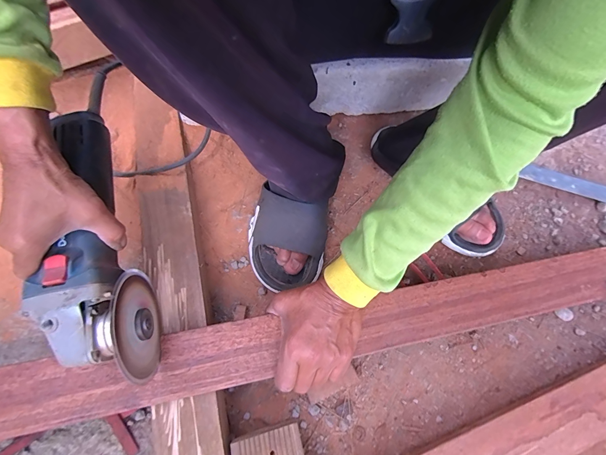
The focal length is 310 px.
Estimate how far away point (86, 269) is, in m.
0.27
